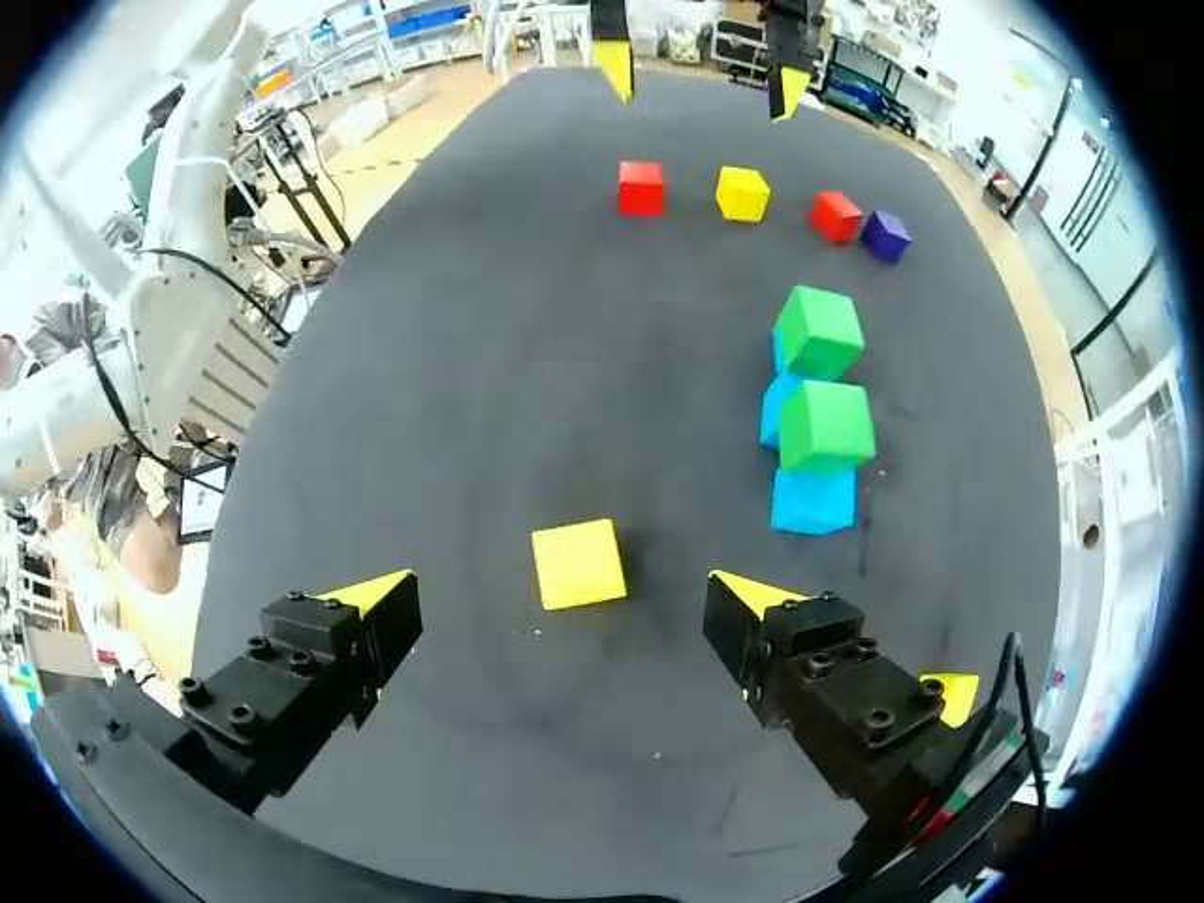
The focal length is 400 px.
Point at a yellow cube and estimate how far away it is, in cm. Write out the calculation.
Position in the image: (578, 565)
Edge pixels: (536, 572), (619, 557)
Apparent span = √((619 - 536)² + (572 - 557)²) = 84 px
Real span ≈ 3.1 cm
Depth = focal length · real span / apparent span = 400 · 3.1 / 84 = 14.8 cm
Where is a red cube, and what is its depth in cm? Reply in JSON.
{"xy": [642, 179], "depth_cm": 22.3}
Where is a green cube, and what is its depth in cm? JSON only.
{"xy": [824, 414], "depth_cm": 12.5}
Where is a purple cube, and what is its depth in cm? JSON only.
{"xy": [885, 236], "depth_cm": 21.2}
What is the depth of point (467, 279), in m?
0.235
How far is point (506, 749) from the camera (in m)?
0.138
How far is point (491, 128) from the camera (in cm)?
32.4
